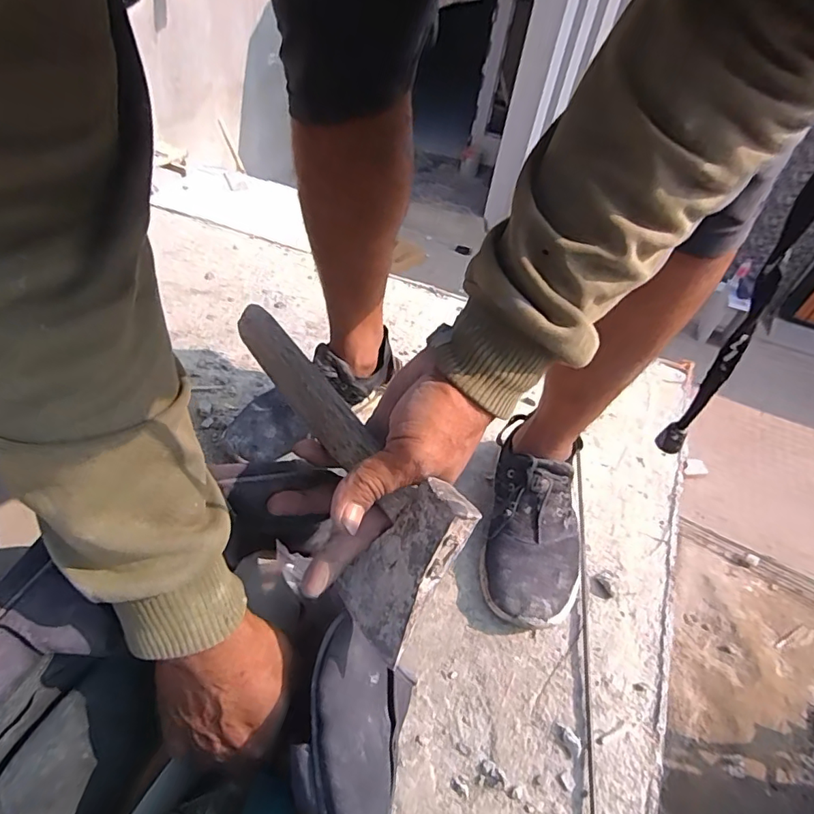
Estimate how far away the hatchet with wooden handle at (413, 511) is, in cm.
39.8
